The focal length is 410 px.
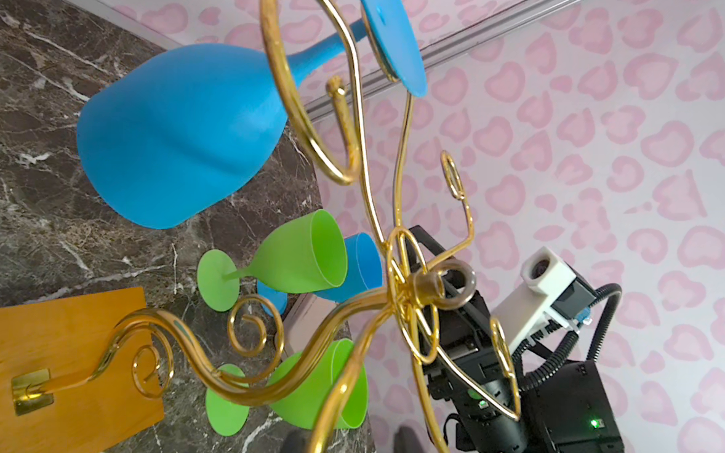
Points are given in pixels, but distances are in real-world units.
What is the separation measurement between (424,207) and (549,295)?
535 mm

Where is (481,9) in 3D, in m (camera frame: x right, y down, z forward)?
(0.213, -0.367, 0.747)

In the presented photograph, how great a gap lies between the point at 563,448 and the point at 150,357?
380mm

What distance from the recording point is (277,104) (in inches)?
8.03

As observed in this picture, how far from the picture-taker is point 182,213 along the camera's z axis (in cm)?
23.7

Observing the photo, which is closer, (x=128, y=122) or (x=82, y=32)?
(x=128, y=122)

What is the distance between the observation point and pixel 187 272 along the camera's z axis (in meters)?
0.48

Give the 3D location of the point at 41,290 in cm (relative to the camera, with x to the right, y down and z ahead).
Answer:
(-26.9, 5.0, 33.7)

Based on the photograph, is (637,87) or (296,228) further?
(637,87)

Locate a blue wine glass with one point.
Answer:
(181, 140)

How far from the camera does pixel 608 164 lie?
0.74m

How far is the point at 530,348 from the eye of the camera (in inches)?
14.71

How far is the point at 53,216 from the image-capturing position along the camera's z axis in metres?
0.36

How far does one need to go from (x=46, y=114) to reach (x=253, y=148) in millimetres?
296

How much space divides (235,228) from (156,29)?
279 mm

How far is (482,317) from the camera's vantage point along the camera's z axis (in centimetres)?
32.1

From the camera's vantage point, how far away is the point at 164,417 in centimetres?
39.0
